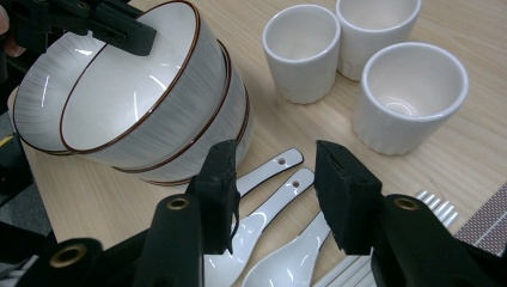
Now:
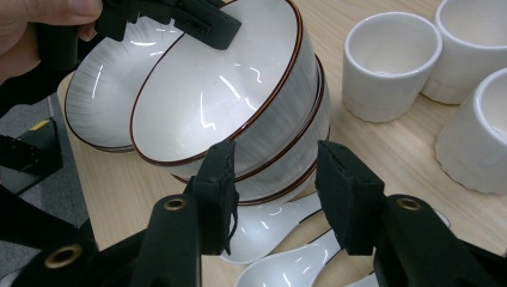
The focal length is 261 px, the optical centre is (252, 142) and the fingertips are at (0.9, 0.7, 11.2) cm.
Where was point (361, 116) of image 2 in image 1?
[291, 99]
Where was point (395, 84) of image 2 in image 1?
[305, 68]
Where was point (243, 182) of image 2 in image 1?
[170, 164]
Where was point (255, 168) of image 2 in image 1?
[180, 148]
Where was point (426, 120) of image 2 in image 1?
[346, 97]
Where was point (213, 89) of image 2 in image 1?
[145, 88]
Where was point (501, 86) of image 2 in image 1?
[386, 63]
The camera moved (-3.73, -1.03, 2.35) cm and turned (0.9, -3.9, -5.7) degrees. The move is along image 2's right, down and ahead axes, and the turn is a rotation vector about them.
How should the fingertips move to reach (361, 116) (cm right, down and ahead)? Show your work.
In image 1: (291, 99)
Lens distortion: small
Without the rotation = (291, 99) rotated by (-0.9, 3.9, 5.7) degrees = (313, 108)
Parallax in x = 313 − 361 = -48 px
Pixels from centre = 313 − 252 = 61 px
Depth = (focal length × move right − pixels from centre × move ahead) / parallax = (261 × (-3.73) − 61 × 2.35) / (-48) = (-973.53 − 143.35) / (-48) = -1116.88 / (-48) = 23.3 cm
Right of the camera = (x − centre x) × depth / focal length = (361 − 252) × 23.3 / 261 = 9.7 cm
Down from the camera = (y − centre y) × depth / focal length = (116 − 142) × 23.3 / 261 = -2.3 cm
From the fingertips = (right, down, depth) − fingertips = (9.7, -2.3, 23.3) − (0.9, 0.7, 11.2) = (8.8, -3.0, 12.1) cm
Would closing now pinch that exact spot? no
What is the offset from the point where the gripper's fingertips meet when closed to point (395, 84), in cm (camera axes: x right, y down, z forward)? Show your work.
In image 1: (305, 68)
Lens distortion: small
Without the rotation = (305, 68) rotated by (-0.9, 3.9, 5.7) degrees = (331, 78)
Parallax in x = 331 − 395 = -64 px
Pixels from centre = 331 − 252 = 79 px
Depth = (focal length × move right − pixels from centre × move ahead) / parallax = (261 × (-3.73) − 79 × 2.35) / (-64) = (-973.53 − 185.65) / (-64) = -1159.18 / (-64) = 18.1 cm
Right of the camera = (x − centre x) × depth / focal length = (395 − 252) × 18.1 / 261 = 9.9 cm
Down from the camera = (y − centre y) × depth / focal length = (84 − 142) × 18.1 / 261 = -4.0 cm
From the fingertips = (right, down, depth) − fingertips = (9.9, -4.0, 18.1) − (0.9, 0.7, 11.2) = (9.0, -4.7, 6.9) cm
Would closing now pinch that exact spot? no
